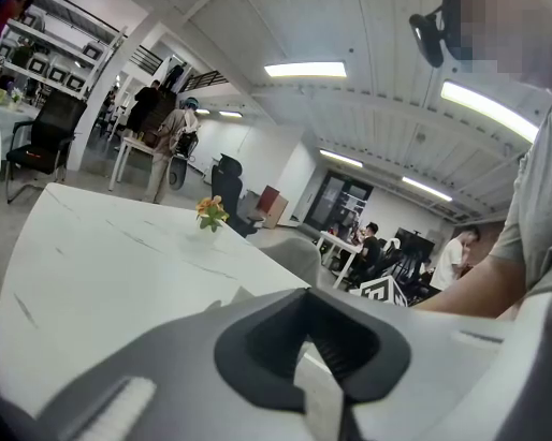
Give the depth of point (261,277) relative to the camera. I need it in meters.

0.50

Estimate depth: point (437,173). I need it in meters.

2.41

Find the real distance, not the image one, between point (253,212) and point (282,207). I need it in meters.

0.97

